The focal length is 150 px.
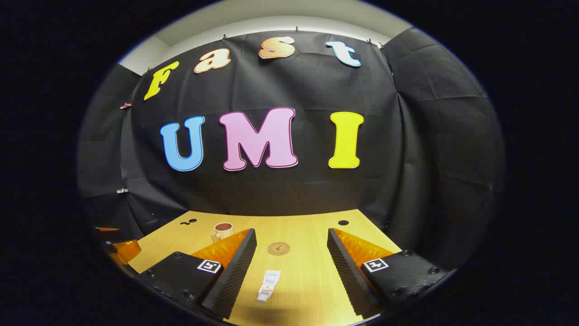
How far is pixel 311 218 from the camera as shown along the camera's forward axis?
2.409 feet

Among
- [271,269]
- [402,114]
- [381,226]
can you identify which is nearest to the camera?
[271,269]

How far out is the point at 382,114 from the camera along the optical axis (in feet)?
2.050

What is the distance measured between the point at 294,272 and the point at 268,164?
0.524 metres

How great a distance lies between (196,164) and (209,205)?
296 millimetres

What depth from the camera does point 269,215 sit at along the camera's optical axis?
775mm

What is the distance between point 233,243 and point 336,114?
689mm

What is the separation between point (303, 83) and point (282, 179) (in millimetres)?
544

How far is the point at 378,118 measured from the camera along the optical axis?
629 millimetres

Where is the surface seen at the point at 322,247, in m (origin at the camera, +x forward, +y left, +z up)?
(0.464, -0.124, -0.346)

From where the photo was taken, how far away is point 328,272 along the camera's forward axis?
324mm

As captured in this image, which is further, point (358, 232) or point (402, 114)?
point (402, 114)

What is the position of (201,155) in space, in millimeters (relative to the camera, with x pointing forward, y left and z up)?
(634, 448, 69)

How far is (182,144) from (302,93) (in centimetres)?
68.1

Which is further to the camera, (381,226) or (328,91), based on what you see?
(381,226)

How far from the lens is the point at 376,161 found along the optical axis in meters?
0.674

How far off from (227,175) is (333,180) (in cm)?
53.3

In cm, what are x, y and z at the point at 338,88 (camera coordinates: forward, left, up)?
(60.2, -24.3, 44.7)

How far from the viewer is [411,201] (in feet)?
1.800

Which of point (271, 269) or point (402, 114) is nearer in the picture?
point (271, 269)

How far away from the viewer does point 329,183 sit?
2.334 feet

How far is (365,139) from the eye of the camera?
2.136 ft

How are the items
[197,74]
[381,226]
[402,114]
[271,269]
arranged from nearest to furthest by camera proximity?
[271,269] → [197,74] → [402,114] → [381,226]
